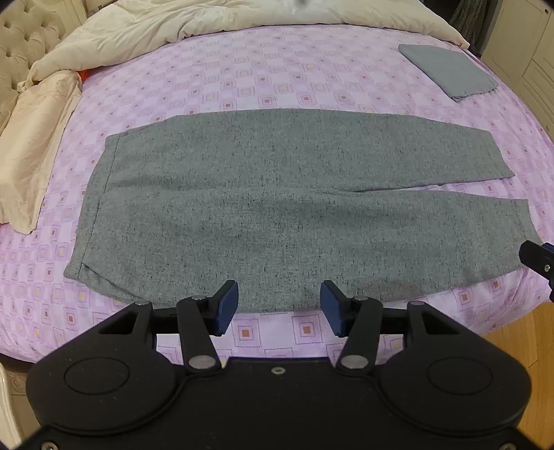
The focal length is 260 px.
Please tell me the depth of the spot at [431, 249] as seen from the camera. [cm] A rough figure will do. 33cm
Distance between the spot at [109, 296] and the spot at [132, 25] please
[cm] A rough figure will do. 83cm
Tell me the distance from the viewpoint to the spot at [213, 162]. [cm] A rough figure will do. 38cm
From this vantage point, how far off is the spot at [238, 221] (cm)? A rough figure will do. 34cm
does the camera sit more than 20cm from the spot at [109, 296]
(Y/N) Y
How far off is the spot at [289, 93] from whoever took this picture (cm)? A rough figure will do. 45cm
